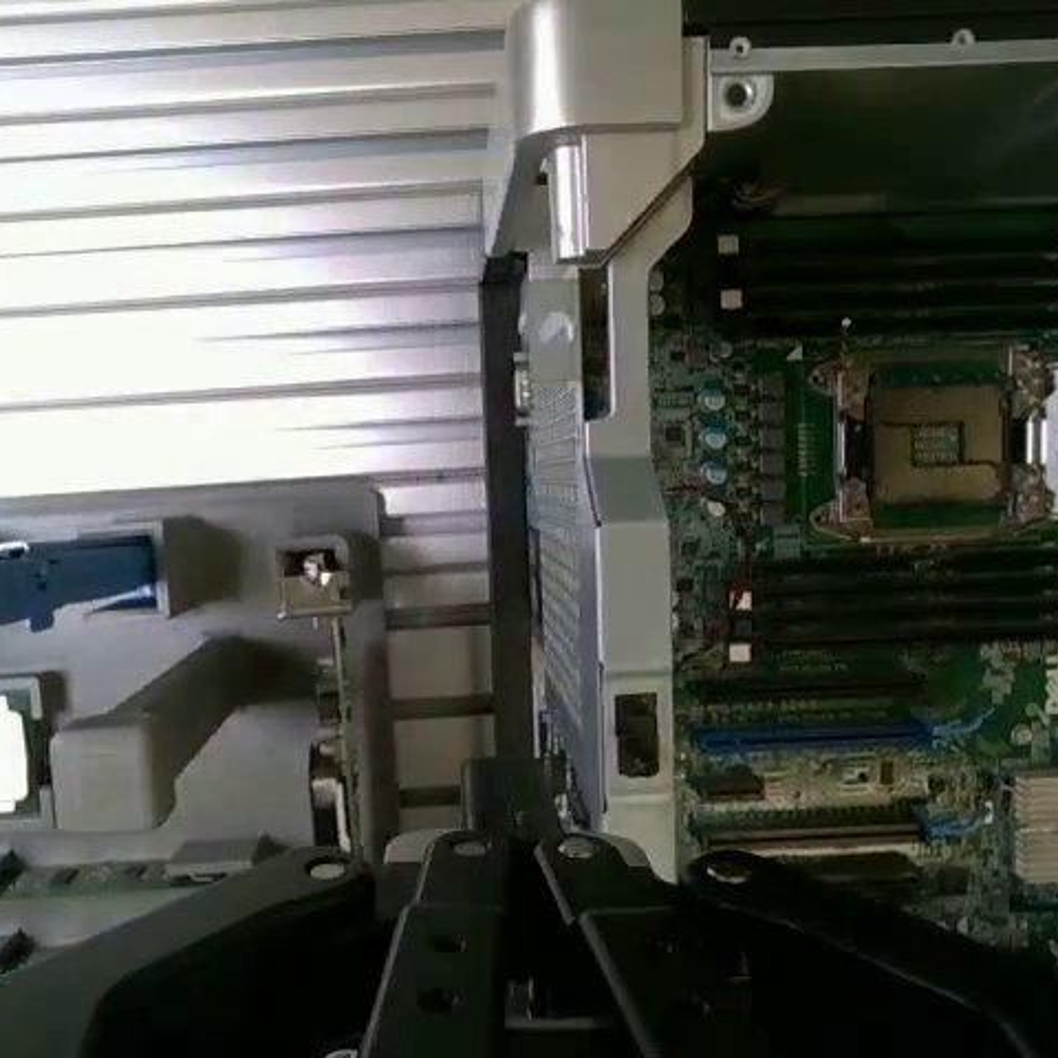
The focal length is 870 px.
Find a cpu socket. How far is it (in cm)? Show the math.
Position in the image: (935, 428)
Endpoints: (835, 448), (1035, 444)
Apparent size = sqrt((1035 - 835)^2 + (448 - 444)^2) = 200 px
Physical size: about 8.1 cm
Distance = focal length * physical size / apparent size = 870 * 8.1 / 200 = 35.2 cm
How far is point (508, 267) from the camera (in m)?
0.316
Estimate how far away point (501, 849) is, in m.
0.112
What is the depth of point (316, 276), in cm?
35.9
